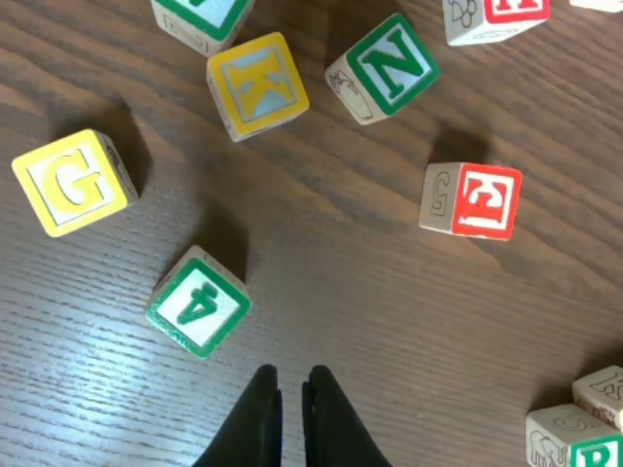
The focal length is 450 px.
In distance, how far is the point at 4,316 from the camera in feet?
0.590

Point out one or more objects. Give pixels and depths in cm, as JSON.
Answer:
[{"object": "red-faced block", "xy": [473, 203], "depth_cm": 19.0}]

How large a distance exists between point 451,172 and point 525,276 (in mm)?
81

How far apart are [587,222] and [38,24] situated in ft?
0.891

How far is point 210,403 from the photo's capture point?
8.05 inches

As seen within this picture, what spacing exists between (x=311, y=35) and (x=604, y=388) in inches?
9.00

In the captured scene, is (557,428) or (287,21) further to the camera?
(557,428)

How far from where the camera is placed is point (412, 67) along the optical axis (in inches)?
6.95

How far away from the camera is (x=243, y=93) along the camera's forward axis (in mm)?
163

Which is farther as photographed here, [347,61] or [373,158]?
[373,158]

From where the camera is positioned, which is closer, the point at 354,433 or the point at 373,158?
the point at 354,433

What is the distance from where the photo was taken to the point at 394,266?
0.714ft

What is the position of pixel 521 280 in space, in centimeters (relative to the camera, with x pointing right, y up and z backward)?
(10.7, -2.4, -23.5)

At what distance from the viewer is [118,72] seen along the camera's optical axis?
18.0 centimetres

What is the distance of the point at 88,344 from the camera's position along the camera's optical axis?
18.9 centimetres

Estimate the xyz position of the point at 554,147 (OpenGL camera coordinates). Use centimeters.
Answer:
(12.1, 4.3, -23.0)

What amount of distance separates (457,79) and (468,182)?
58mm

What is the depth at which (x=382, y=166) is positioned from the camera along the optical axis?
210 millimetres
